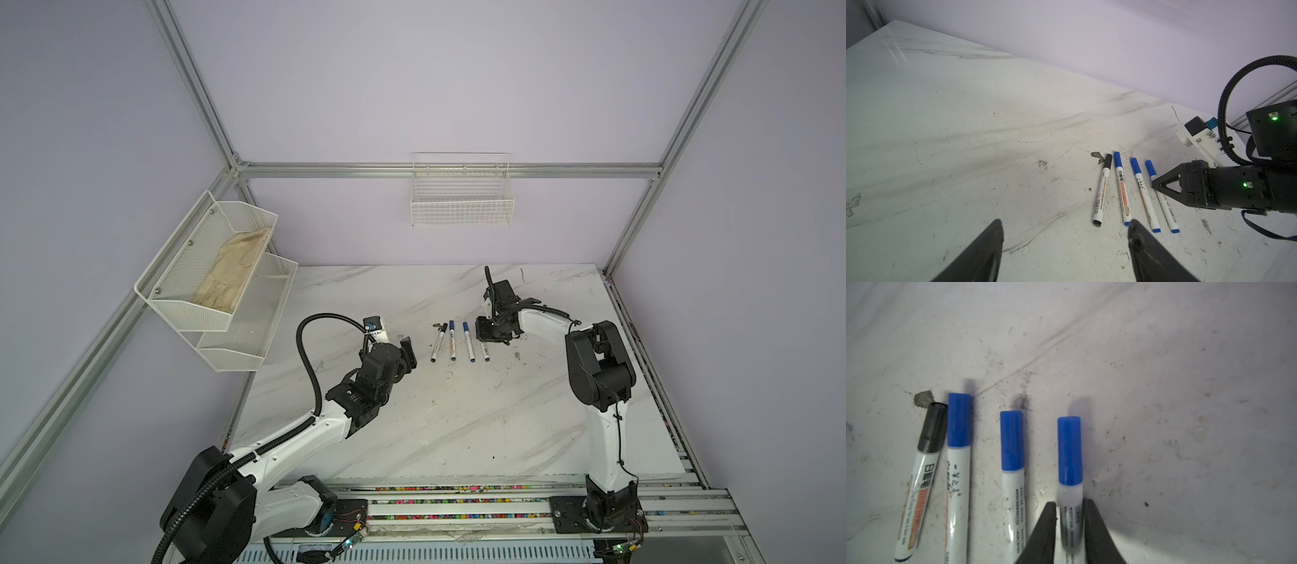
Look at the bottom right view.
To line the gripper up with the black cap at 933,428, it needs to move 0.096 m left.
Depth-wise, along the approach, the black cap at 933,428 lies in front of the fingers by 0.038 m.
